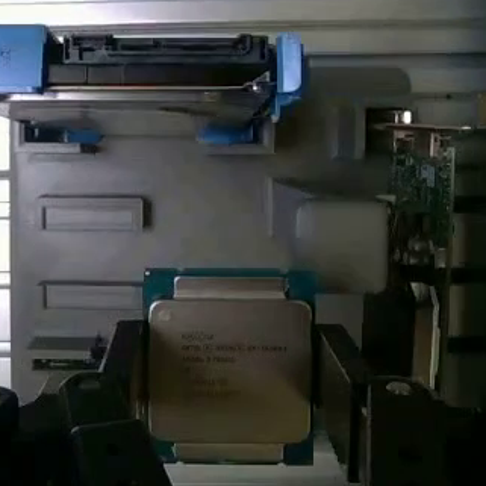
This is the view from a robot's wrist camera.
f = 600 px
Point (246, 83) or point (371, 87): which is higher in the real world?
point (246, 83)
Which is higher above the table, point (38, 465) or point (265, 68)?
point (38, 465)
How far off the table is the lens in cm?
approximately 33.1cm
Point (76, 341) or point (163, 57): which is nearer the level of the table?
point (76, 341)
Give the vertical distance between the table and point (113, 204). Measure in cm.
approximately 1.6cm
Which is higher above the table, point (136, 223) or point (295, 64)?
point (295, 64)
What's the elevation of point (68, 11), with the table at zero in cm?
approximately 0.0cm
